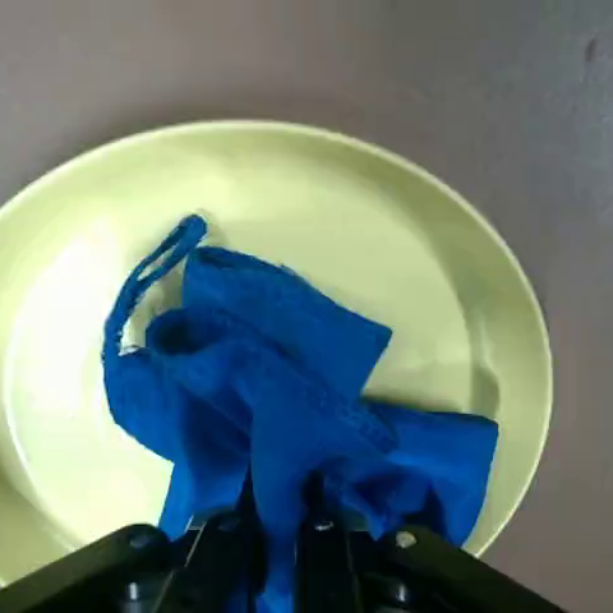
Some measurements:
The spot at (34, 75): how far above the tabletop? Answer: 0.000 meters
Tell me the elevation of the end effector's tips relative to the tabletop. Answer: 0.017 meters
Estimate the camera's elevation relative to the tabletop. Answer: 0.142 meters
